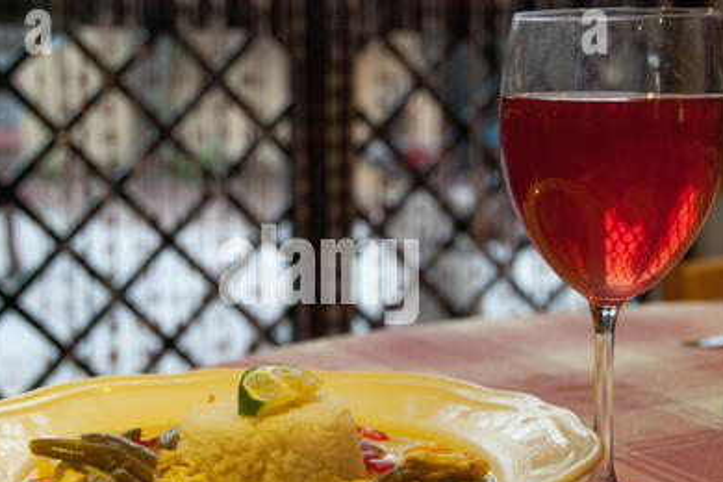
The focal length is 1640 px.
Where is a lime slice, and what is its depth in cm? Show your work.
Location: (275, 388)
Edges: (238, 397), (319, 379)
Size in pixels = sqrt((319 - 238)**2 + (397 - 379)**2) = 83 px
Actual size ~ 3.0 cm
Distance from the camera = focal length * actual size / size in pixels = 1640 * 3.0 / 83 = 59.3 cm
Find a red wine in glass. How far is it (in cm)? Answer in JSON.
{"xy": [614, 182], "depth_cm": 57.0}
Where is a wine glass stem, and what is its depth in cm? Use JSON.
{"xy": [603, 403], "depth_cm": 58.4}
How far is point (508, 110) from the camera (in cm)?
59.6
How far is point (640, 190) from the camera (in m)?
0.57
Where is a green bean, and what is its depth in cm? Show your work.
Location: (93, 455)
Edges: (32, 442), (151, 469)
Size in pixels = sqrt((151 - 32)**2 + (469 - 442)**2) = 122 px
Actual size ~ 4.3 cm
Distance from the camera = focal length * actual size / size in pixels = 1640 * 4.3 / 122 = 57.8 cm
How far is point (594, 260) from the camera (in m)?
0.59
